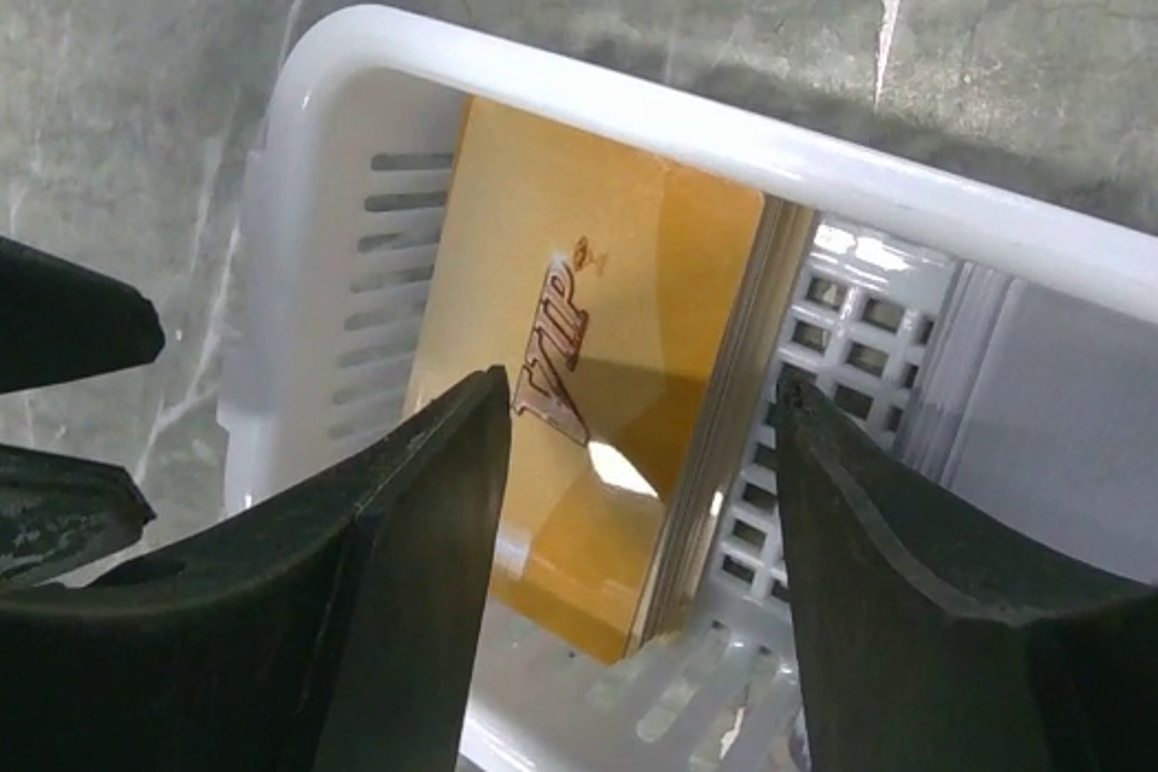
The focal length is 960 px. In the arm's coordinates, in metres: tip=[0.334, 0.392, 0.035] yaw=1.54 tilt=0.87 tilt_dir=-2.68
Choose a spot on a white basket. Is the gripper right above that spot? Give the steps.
White basket: at (651, 731)
Going straight down, the gripper lands at: (648, 388)
Offset right in the picture ≈ 0.005 m
Offset up in the picture ≈ -0.053 m
Picture right, in the arm's axes = (cos(yaw), sin(yaw)) = (cos(1.54), sin(1.54)) = (0.031, 1.000)
Picture up, in the arm's axes = (-sin(yaw), cos(yaw)) = (-1.000, 0.031)
Move = offset right * picture right + offset up * picture up = 0.005 * (0.031, 1.000) + (-0.053) * (-1.000, 0.031) = (0.053, 0.003) m
New position = tip + move = (0.334, 0.392) + (0.053, 0.003) = (0.387, 0.395) m
Distance to move = sqrt(0.053^2 + 0.003^2) = 0.053 m
Lined up (within 0.02 m)? 0.053 >= 0.02, so no
